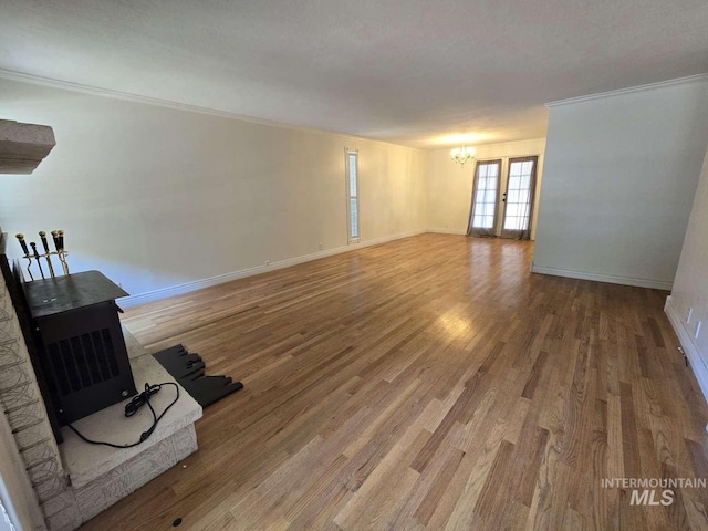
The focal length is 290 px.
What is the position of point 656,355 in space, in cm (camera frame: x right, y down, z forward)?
(235, 70, 224)

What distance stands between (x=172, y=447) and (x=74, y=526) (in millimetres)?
381

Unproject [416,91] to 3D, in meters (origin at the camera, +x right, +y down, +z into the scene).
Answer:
(0.72, -1.99, 3.30)

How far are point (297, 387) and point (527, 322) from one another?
2.28 m

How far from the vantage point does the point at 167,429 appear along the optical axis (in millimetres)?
1351

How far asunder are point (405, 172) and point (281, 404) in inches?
279

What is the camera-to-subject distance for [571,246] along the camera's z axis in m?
4.20

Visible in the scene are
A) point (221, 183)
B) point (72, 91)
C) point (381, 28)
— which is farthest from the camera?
point (221, 183)

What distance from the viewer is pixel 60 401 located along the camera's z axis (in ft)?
4.28

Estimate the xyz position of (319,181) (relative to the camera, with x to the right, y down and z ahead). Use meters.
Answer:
(-0.67, -1.61, 5.57)

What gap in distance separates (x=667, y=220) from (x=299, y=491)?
489cm

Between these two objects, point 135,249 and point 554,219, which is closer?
point 135,249

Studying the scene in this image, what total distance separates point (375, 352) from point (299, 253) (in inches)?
135

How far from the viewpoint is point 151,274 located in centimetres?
368

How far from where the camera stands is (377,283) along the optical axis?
13.7ft

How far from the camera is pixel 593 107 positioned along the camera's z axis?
372 centimetres

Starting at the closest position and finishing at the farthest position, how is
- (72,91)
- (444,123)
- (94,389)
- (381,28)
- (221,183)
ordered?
(94,389), (381,28), (72,91), (221,183), (444,123)

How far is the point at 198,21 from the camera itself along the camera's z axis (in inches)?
75.8

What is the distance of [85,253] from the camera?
319 cm

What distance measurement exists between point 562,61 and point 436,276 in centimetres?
280

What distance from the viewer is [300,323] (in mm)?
2953

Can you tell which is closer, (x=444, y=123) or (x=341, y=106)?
(x=341, y=106)
